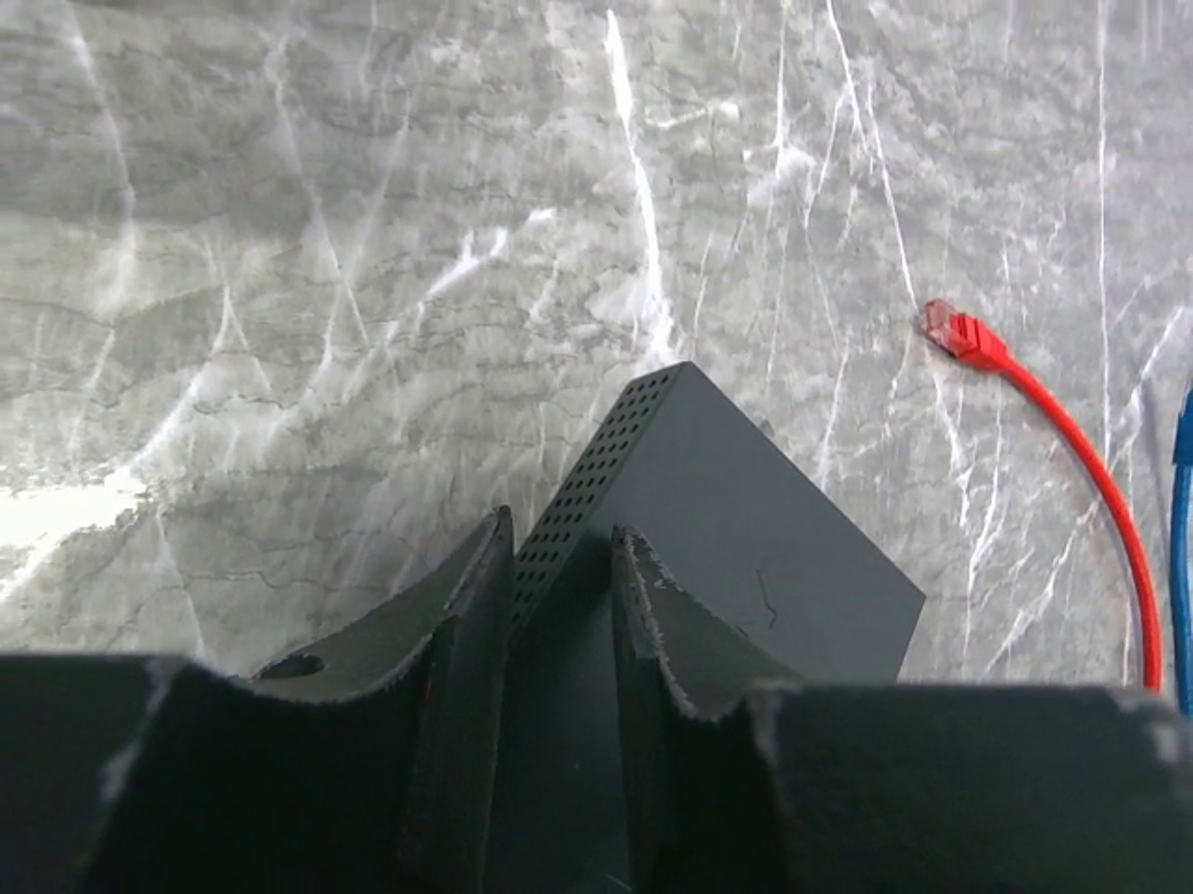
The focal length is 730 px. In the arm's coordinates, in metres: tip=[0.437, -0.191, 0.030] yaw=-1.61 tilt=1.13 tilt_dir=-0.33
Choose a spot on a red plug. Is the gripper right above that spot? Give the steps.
Red plug: pixel (955, 330)
Spot straight below the gripper: (558, 538)
Gap right in the image ≈ 0.167 m
Gap up in the image ≈ 0.082 m
Image right, in the arm's axes = (cos(yaw), sin(yaw)) = (cos(-1.61), sin(-1.61)) = (-0.039, -0.999)
Image up, in the arm's axes = (-sin(yaw), cos(yaw)) = (0.999, -0.039)
Move = gap right · image right + gap up · image up = 0.167 · (-0.039, -0.999) + 0.082 · (0.999, -0.039) = (0.075, -0.170) m
Goal = tip + move = (0.437, -0.191) + (0.075, -0.170) = (0.512, -0.361) m
Distance to move = √(0.075² + (-0.170)²) = 0.186 m
Lined up (within 0.02 m)? 0.186 ≥ 0.02, so no
